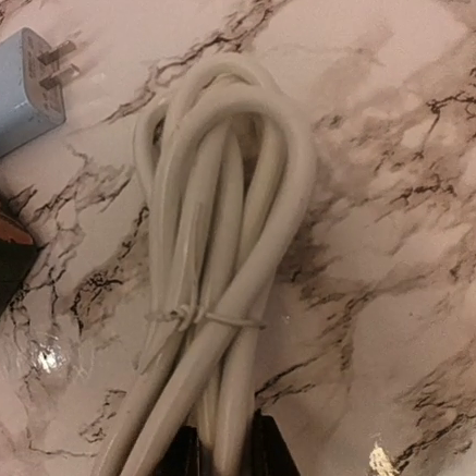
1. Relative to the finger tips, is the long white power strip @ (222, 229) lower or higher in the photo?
higher
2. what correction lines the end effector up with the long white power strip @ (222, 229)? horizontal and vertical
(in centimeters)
0.1 centimeters to the right, 5.3 centimeters up
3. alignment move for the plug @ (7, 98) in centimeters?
7.4 centimeters to the left, 8.6 centimeters up
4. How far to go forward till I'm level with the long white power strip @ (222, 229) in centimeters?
about 1.9 centimeters
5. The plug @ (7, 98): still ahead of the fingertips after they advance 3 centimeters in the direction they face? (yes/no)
yes
